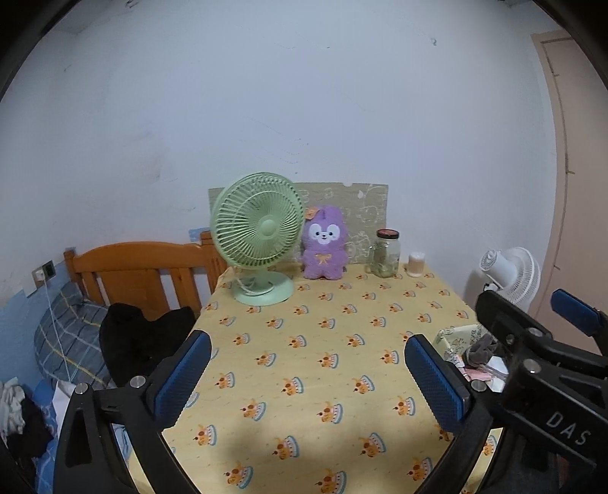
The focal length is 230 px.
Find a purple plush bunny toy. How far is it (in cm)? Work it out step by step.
Pixel: (323, 237)
Opposite edges: (325, 206), (325, 277)
Apparent span = 277 - 206 = 71 px
Actual span ≈ 22.2 cm
Distance from the camera = focal length × actual span / apparent span = 230 × 22.2 / 71 = 71.9 cm
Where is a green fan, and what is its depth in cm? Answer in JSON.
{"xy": [258, 213], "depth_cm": 45.9}
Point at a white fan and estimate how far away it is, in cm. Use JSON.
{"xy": [499, 263], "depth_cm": 62.9}
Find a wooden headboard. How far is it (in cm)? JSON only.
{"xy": [127, 268], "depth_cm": 76.2}
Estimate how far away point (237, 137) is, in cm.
63.6
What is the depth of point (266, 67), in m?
0.542
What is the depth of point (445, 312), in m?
0.513
